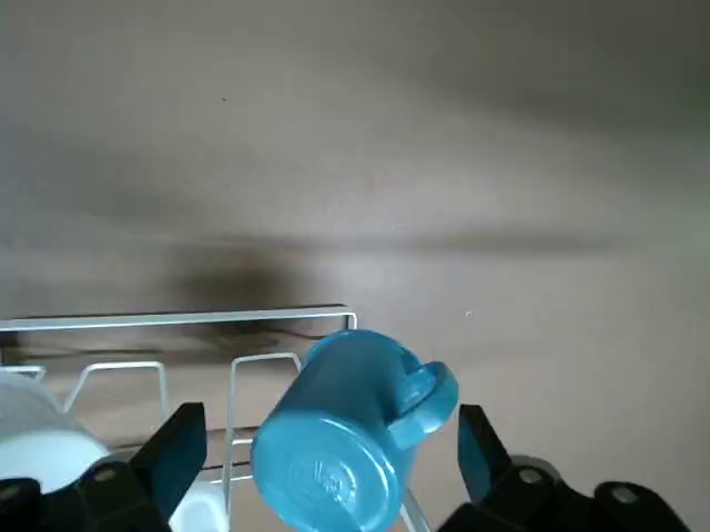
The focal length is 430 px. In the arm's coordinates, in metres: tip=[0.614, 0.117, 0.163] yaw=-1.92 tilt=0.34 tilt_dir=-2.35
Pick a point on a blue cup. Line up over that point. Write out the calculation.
Blue cup: at (345, 444)
Going straight down, the gripper lands at: (326, 393)
Offset right in the image: about 0.004 m
Offset up in the image: about -0.014 m
Image right, in the arm's axes = (cos(yaw), sin(yaw)) = (cos(-1.92), sin(-1.92)) = (-0.342, -0.940)
Image up, in the arm's axes = (-sin(yaw), cos(yaw)) = (0.940, -0.342)
Move = offset right * image right + offset up * image up = 0.004 * (-0.342, -0.940) + (-0.014) * (0.940, -0.342) = (-0.015, 0.001) m
New position = tip + move = (0.614, 0.117) + (-0.015, 0.001) = (0.599, 0.118) m
Length of the move = sqrt((-0.015)^2 + 0.001^2) = 0.015 m
Lined up to begin with (within 0.02 m)? 0.015 < 0.02, so yes
